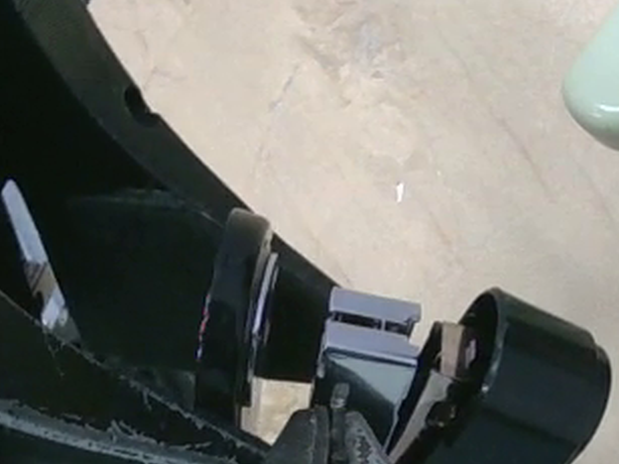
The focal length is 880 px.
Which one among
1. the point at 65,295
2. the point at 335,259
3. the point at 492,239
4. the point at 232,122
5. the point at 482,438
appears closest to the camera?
the point at 482,438

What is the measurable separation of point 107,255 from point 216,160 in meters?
0.265

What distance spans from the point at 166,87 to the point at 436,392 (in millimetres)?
357

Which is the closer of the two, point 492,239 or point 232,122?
point 492,239

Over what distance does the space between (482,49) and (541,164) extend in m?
0.052

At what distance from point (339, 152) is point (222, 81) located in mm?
95

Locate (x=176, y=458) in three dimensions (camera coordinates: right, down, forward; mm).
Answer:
(-21, 36, 139)

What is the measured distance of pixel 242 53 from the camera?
43.2 centimetres

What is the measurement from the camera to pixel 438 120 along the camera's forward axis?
337 millimetres

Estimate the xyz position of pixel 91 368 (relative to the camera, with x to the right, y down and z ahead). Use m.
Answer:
(-0.034, 0.021, 0.135)

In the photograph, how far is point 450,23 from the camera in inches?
13.31

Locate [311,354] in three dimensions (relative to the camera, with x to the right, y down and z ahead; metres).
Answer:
(0.000, 0.023, 0.166)

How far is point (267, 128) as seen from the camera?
1.352 feet

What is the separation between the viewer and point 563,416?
0.146m

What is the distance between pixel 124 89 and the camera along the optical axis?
0.556 ft

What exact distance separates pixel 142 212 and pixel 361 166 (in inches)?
7.99

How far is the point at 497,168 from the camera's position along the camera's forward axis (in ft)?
1.029

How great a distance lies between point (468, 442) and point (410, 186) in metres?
0.203

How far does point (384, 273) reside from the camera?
34.8cm

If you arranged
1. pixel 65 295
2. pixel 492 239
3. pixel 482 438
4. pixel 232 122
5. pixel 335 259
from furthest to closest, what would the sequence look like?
pixel 232 122 > pixel 335 259 > pixel 492 239 > pixel 65 295 > pixel 482 438

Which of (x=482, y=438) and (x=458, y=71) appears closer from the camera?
(x=482, y=438)

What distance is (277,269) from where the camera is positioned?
16.7cm

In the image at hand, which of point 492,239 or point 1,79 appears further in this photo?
point 492,239
